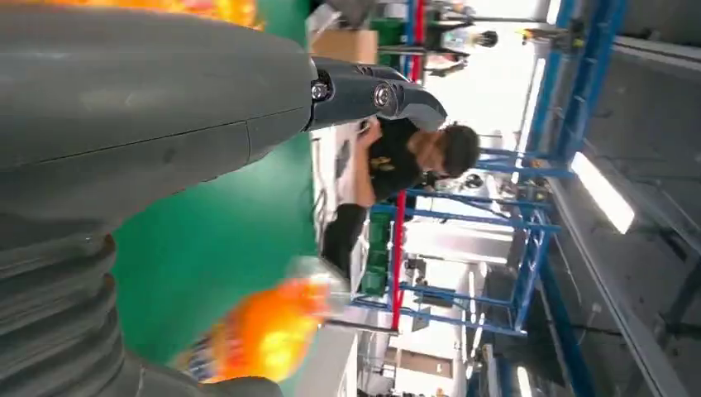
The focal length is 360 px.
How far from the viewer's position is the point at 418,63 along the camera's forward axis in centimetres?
207.9

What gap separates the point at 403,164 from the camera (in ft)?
4.242

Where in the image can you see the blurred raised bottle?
(268, 332)

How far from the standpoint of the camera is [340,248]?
3.344ft

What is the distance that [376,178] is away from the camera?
4.364 ft

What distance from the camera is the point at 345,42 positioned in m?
0.759
